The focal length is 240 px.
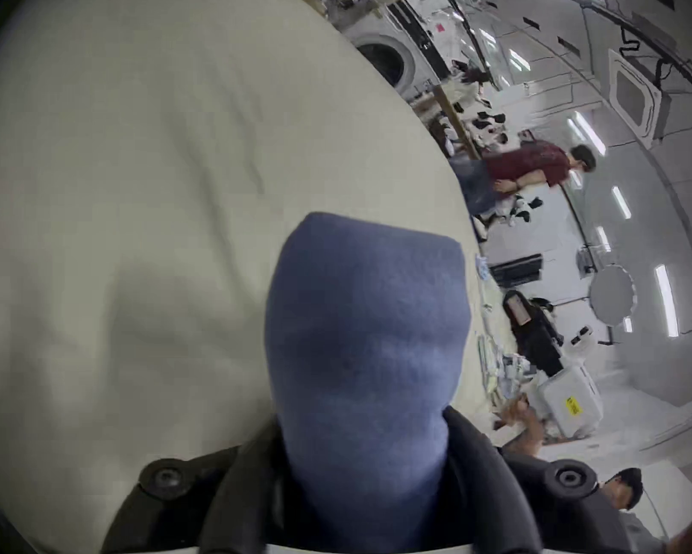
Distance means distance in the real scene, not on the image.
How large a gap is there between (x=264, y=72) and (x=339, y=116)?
0.152 m

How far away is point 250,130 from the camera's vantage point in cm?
19.7

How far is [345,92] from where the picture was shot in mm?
396

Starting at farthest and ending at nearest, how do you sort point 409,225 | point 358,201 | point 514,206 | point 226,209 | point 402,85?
point 514,206 > point 402,85 > point 409,225 > point 358,201 > point 226,209

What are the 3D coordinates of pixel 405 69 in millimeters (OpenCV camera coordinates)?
(306, -1164, 1012)

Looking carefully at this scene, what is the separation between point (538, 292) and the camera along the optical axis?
5.361 meters

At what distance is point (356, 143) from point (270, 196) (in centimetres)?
23.7

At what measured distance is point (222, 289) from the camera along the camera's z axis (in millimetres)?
152

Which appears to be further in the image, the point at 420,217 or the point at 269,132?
the point at 420,217

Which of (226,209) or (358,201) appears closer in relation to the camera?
(226,209)

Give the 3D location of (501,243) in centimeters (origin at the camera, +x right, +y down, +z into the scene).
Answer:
(322.4, -71.8, 436.0)

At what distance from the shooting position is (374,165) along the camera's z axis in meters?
0.390

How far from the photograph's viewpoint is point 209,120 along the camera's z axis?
0.161 metres

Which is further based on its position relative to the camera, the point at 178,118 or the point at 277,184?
the point at 277,184

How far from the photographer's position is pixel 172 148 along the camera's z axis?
0.442 feet

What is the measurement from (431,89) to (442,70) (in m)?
0.152

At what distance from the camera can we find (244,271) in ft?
0.551

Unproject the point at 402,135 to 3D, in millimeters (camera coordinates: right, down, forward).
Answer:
(154, -405, 608)

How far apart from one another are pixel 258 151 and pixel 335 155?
0.133 metres

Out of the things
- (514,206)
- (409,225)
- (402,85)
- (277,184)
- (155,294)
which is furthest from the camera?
(514,206)

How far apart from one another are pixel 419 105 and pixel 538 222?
4214mm

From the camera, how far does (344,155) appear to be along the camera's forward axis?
32.0 cm

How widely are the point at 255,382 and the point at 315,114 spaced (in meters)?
0.328
